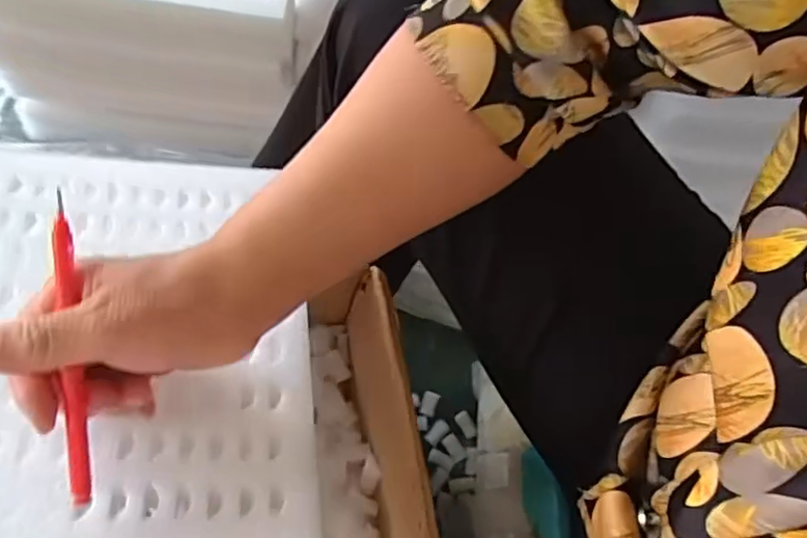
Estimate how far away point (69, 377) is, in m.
0.28
